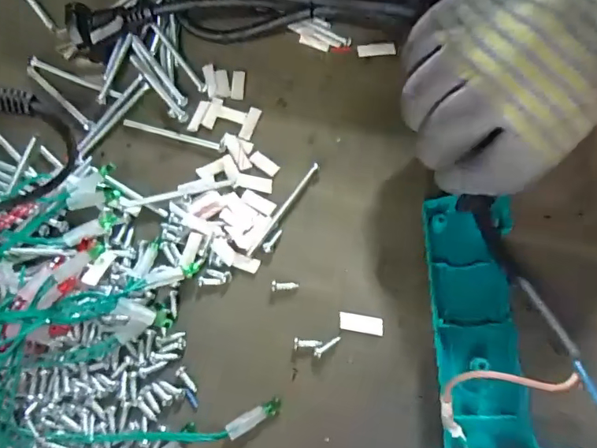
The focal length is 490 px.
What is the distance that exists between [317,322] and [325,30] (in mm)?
176

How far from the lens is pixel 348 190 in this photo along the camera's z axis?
0.262m

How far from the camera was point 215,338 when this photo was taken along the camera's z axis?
236 millimetres

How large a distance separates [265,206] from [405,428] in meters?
0.125

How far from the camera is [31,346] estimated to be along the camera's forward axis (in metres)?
0.222

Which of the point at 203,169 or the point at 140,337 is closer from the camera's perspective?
the point at 140,337

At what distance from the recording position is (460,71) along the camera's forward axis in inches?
7.94

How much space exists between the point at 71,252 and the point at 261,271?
96mm

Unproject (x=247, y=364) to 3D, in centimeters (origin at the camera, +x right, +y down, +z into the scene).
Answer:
(-2.4, 6.5, 23.1)

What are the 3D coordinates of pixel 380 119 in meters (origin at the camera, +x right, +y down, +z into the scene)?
(0.046, -0.059, 0.278)

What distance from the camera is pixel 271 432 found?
21.8cm

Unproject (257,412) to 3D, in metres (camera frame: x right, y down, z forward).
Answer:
(-0.018, 0.083, 0.219)

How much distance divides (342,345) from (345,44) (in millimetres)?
177

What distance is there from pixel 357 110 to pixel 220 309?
0.443ft

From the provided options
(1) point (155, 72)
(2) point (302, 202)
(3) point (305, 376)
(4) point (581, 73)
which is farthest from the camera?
(1) point (155, 72)

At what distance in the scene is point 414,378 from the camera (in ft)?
0.732

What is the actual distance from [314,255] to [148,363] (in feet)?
0.307

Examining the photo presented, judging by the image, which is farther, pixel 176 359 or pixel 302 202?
pixel 302 202

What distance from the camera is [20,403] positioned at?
0.220 metres

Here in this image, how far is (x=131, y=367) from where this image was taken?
0.229 metres

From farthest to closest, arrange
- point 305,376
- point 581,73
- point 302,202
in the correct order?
point 302,202
point 305,376
point 581,73

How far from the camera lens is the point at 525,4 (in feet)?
0.620
